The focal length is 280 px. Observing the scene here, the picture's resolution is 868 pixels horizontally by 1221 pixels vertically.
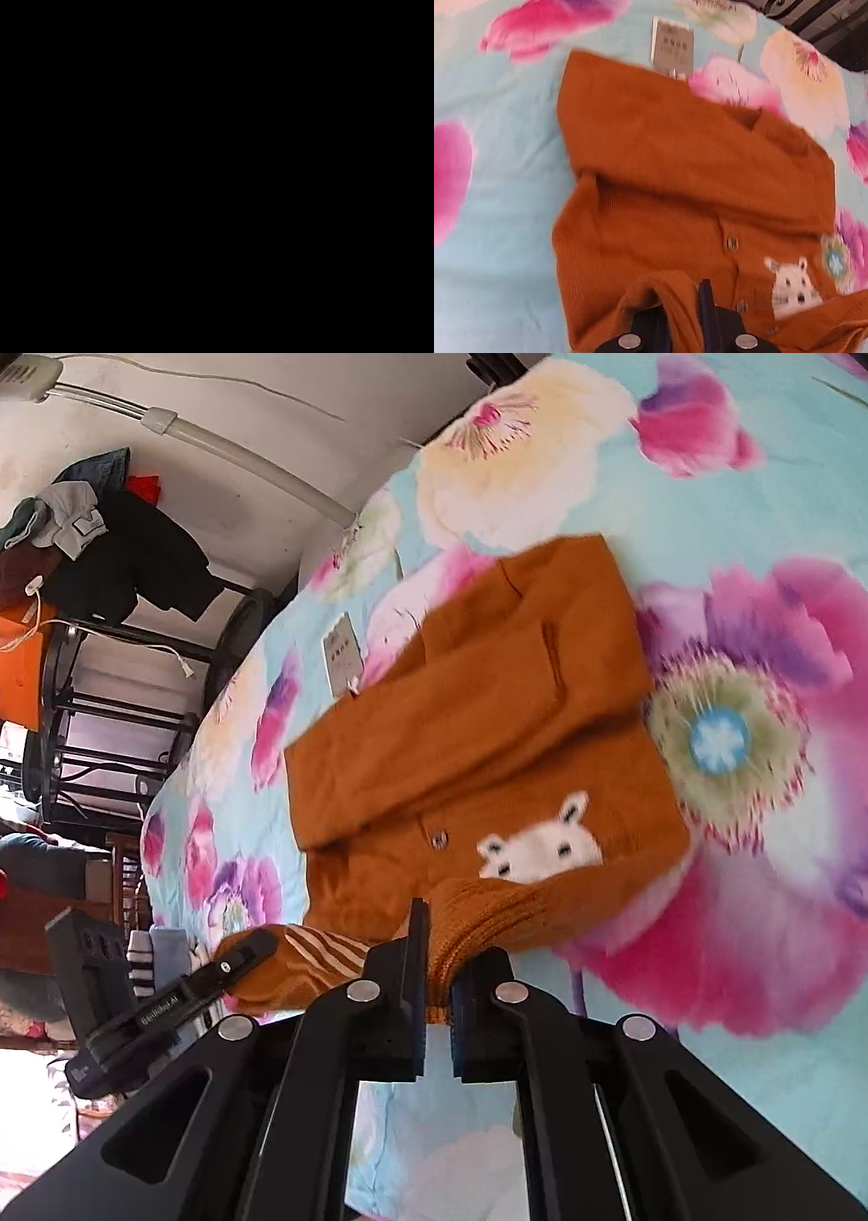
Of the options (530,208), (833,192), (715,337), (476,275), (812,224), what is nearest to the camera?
(715,337)

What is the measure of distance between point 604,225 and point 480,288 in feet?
0.33

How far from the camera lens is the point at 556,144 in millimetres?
210

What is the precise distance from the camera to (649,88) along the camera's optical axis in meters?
0.24

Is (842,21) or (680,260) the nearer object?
(680,260)

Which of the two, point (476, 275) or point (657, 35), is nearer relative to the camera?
point (476, 275)

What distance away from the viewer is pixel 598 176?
0.655 ft

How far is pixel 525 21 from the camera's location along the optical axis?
0.754ft

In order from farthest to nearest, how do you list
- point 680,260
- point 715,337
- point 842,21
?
point 842,21 > point 680,260 > point 715,337

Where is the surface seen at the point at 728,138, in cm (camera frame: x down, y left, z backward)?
(-3.7, -7.4, -25.7)

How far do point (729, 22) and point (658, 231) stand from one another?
1.003ft

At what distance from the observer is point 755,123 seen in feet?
0.95

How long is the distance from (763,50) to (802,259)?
0.30 metres

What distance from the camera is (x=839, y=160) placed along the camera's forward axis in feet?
1.19

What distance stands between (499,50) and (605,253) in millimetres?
210

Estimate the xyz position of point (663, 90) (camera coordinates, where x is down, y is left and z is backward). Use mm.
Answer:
(-80, -10, -250)

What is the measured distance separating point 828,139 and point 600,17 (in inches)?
14.39

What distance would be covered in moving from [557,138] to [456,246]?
0.368 feet

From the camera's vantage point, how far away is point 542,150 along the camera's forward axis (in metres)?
0.20

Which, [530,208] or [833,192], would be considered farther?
[833,192]

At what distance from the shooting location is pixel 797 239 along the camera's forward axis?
0.876ft

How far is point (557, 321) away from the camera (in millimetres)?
161

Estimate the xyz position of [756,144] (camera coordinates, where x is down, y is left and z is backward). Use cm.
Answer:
(-3.6, -10.9, -27.3)
